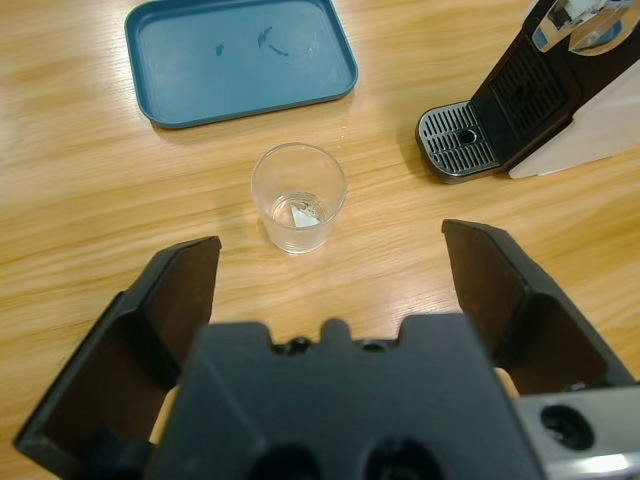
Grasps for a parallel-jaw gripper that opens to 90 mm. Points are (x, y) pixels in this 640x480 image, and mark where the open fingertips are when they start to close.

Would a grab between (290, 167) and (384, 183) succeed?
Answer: No

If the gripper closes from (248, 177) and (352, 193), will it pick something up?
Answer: Yes

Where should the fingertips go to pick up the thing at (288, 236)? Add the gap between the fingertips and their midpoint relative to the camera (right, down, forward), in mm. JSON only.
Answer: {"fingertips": [[244, 194], [351, 202]], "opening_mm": 90, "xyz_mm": [-23, -51, 250]}

